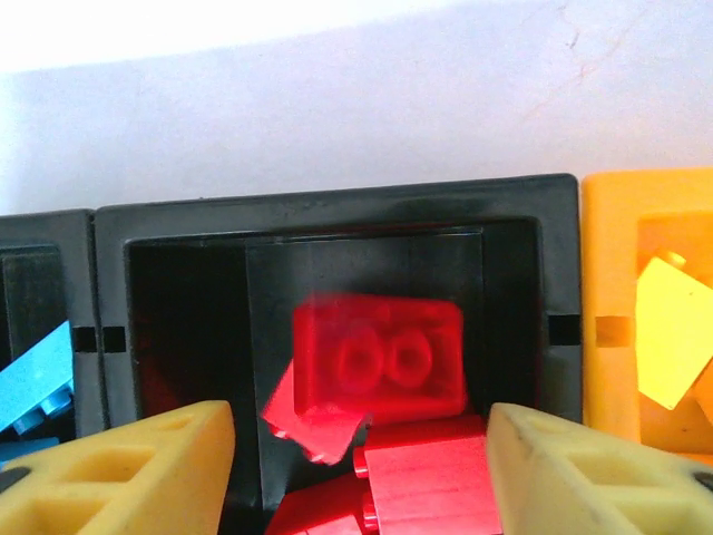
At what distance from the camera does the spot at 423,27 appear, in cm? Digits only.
17.3
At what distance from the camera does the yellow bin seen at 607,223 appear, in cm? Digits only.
9.6
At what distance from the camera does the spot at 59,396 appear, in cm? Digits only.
17.2
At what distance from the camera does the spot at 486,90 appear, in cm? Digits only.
17.1
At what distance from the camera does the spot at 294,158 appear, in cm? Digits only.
18.4
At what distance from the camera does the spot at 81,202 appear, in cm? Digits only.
20.0
